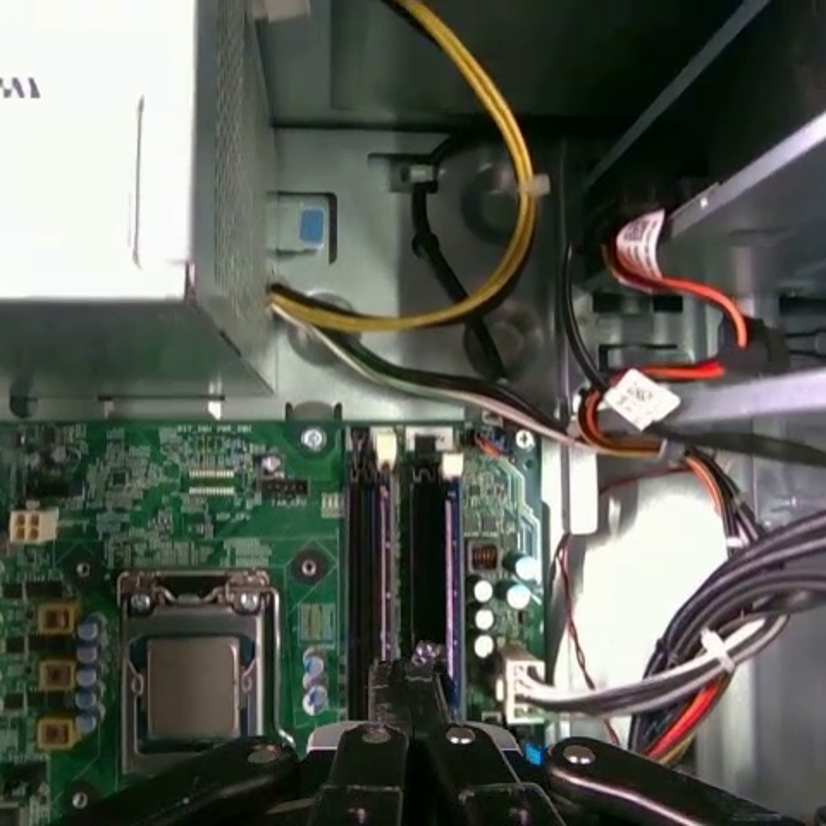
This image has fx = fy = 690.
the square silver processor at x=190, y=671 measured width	0.029 m
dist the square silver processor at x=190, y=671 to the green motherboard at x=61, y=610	0.046 m
